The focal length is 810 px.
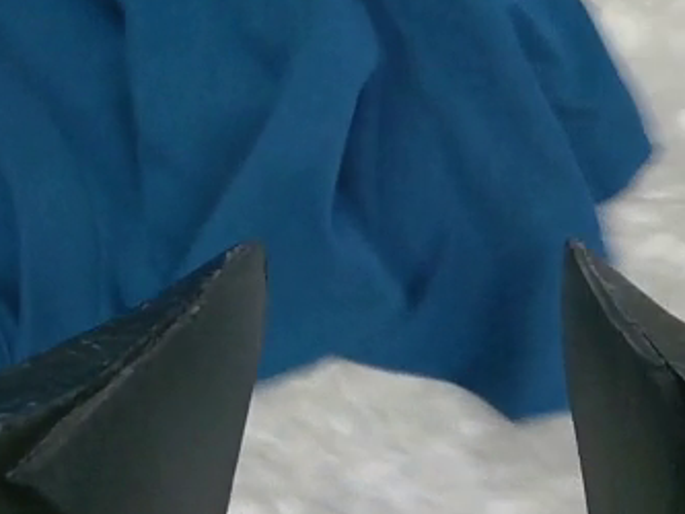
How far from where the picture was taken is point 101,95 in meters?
0.22

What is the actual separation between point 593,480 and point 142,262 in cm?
15.7

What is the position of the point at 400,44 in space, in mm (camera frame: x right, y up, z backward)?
(18, 66, -247)

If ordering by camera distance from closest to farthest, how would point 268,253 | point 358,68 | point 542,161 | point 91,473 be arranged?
point 91,473, point 358,68, point 268,253, point 542,161

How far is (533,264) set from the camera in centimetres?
27.2

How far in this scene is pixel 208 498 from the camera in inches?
4.75

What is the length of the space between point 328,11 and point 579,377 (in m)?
0.12

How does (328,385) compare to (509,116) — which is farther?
(328,385)

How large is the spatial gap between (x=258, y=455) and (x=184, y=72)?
0.14 meters

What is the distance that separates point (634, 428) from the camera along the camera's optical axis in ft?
0.29

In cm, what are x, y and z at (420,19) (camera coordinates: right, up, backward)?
(2.4, 7.3, -24.1)

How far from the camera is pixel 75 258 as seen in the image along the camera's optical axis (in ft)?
0.82

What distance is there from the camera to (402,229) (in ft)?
0.87

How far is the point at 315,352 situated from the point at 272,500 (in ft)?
0.20

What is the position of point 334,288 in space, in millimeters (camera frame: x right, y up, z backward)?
(-2, -9, -253)

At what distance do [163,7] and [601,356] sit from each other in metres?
0.15

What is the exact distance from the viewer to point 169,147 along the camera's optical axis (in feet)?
0.72

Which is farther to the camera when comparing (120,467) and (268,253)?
(268,253)

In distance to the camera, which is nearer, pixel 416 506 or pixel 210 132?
pixel 210 132

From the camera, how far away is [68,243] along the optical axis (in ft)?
0.81

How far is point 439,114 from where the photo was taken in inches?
9.99

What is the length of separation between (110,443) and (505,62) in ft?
0.60

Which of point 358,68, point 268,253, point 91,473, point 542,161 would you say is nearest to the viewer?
point 91,473
